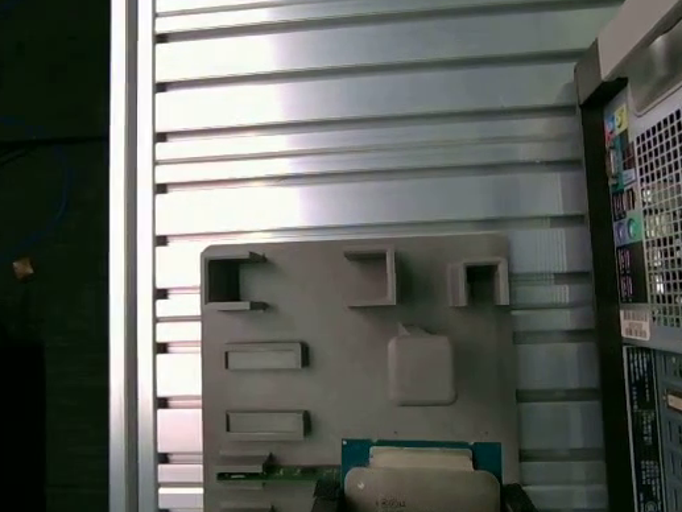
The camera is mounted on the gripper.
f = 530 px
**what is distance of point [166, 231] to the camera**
Point [166, 231] sits about 398 millimetres away.

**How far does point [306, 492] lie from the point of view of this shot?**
It's roughly 357 millimetres from the lens.

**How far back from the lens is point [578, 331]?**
Looks like 357 millimetres.

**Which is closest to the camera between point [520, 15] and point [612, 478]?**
Point [612, 478] sits closer.

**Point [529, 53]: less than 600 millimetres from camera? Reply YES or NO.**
YES.

